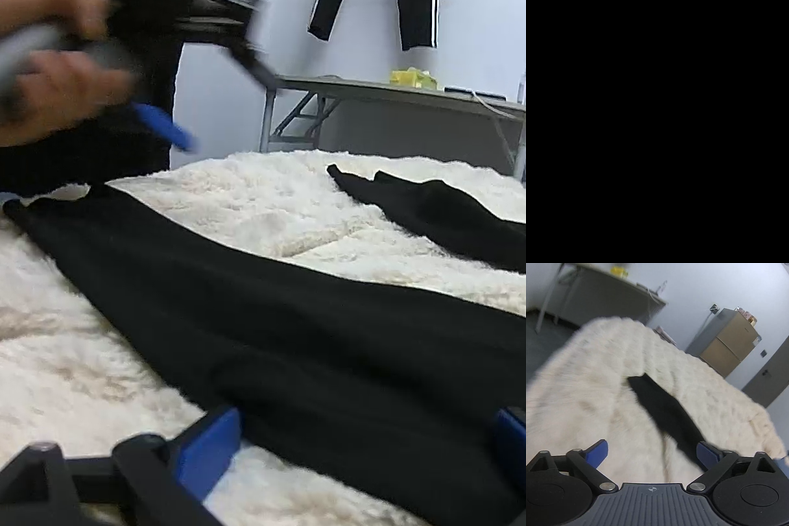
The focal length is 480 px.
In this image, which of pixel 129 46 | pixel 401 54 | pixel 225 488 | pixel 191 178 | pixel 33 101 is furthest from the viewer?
pixel 401 54

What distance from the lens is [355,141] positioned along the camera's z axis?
1.865 metres

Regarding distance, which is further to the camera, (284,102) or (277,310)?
(284,102)

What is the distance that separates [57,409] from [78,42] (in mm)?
199

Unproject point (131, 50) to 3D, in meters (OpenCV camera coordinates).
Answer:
(-0.087, -0.131, 0.273)

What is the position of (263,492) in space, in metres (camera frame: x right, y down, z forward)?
(-0.002, 0.058, 0.112)

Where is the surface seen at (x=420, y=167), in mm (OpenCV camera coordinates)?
(278, -176, 825)

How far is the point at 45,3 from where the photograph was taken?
21.1 centimetres

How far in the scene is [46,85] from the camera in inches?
8.81

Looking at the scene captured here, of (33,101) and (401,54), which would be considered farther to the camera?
(401,54)

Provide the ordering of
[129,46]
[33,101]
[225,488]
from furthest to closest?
1. [129,46]
2. [33,101]
3. [225,488]

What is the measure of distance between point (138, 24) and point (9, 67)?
0.303ft

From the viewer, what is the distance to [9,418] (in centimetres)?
13.4

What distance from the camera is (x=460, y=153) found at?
5.056ft

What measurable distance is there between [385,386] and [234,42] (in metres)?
0.242

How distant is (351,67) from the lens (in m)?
1.833

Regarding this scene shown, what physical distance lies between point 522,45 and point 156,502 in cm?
181.9

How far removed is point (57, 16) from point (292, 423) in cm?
23.9

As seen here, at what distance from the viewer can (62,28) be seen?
0.227m

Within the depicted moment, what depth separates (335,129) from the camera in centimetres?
191.5

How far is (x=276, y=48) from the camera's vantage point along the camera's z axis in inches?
80.34

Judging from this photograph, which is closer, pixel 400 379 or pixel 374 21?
pixel 400 379

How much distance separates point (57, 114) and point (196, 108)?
1.812 m
